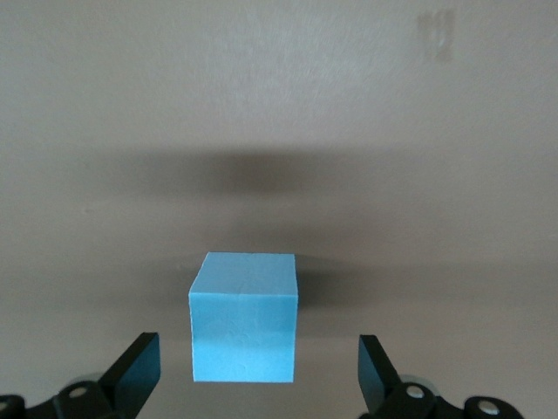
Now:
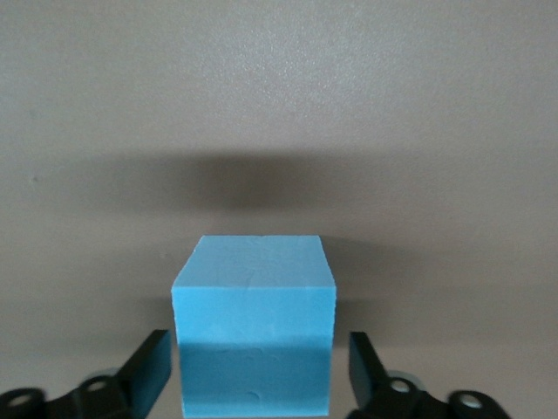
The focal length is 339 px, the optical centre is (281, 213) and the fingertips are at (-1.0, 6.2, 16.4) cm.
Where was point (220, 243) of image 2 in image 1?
[221, 259]
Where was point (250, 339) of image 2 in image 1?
[240, 329]
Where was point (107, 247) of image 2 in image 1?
[137, 260]
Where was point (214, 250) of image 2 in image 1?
[217, 264]
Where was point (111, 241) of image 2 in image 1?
[139, 255]
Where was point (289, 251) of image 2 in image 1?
[270, 267]
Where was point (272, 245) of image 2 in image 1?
[258, 262]
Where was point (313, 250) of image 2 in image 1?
[287, 267]
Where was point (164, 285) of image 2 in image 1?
[179, 288]
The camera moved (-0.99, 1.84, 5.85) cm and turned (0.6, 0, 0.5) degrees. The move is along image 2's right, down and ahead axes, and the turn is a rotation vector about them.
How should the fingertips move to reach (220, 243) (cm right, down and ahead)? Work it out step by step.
Same point in image 1: (221, 259)
Lens distortion: small
Corrected for the turn = (221, 259) rotated by (-0.6, 0, -0.5) degrees = (221, 263)
Parallax in y = 263 - 243 = 20 px
Pixels from centre = 263 - 213 = 50 px
Depth = (focal length × move down - pixels from centre × move ahead) / parallax = (339 × 1.84 - 50 × 5.85) / 20 = (623.76 - 292.5) / 20 = 331.26 / 20 = 16.6 cm
Right of the camera = (x - centre x) × depth / focal length = (220 - 281) × 16.6 / 339 = -3.0 cm
Down from the camera = (y - centre y) × depth / focal length = (243 - 213) × 16.6 / 339 = 1.5 cm
From the fingertips = (right, down, depth) - fingertips = (-3.0, 1.5, 16.6) - (-1.0, 6.2, 16.4) = (-2.0, -4.7, 0.2) cm
Between the fingers? no
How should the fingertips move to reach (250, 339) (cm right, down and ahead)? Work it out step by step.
Same point in image 1: (240, 329)
Lens distortion: small
Corrected for the turn = (240, 329) rotated by (-0.6, 0, -0.5) degrees = (241, 333)
Parallax in x = 241 - 250 = -9 px, too small to triangulate
Depth ≈ 12.7 cm
Right of the camera = (x - centre x) × depth / focal length = (250 - 281) × 12.7 / 339 = -1.2 cm
Down from the camera = (y - centre y) × depth / focal length = (339 - 213) × 12.7 / 339 = 4.7 cm
From the fingertips = (right, down, depth) - fingertips = (-1.2, 4.7, 12.7) - (-1.0, 6.2, 16.4) = (-0.2, -1.5, -3.7) cm
Between the fingers? maybe
